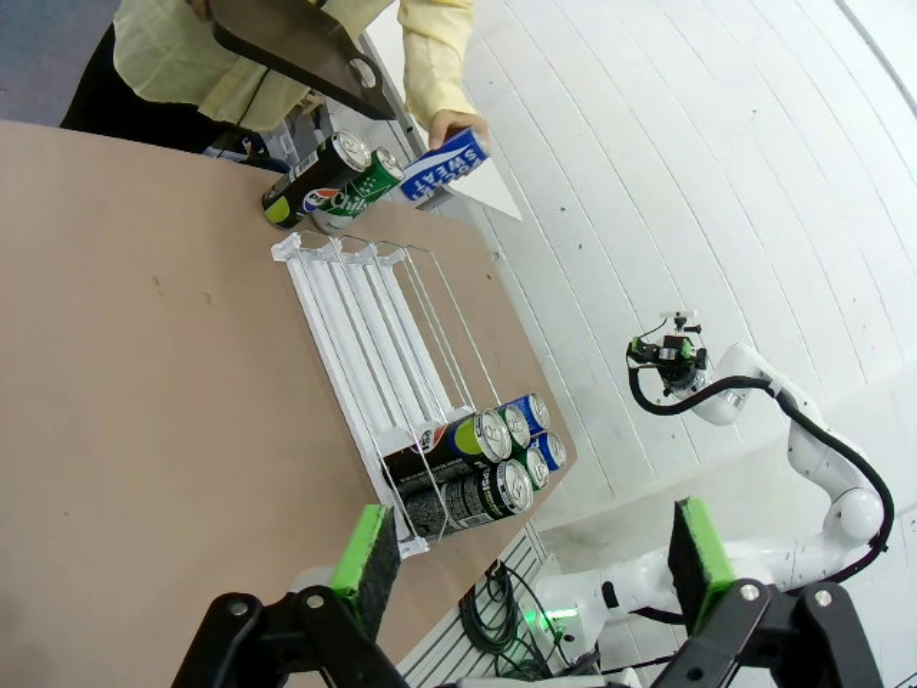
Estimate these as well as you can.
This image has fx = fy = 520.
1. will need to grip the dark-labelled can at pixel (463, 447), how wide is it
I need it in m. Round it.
0.05
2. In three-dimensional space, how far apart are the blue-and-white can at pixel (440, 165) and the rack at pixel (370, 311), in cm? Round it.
22
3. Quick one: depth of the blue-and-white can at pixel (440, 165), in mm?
677
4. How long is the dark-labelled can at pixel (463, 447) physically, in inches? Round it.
5
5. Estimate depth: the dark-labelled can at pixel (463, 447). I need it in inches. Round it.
20
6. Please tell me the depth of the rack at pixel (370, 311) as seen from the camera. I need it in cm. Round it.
67
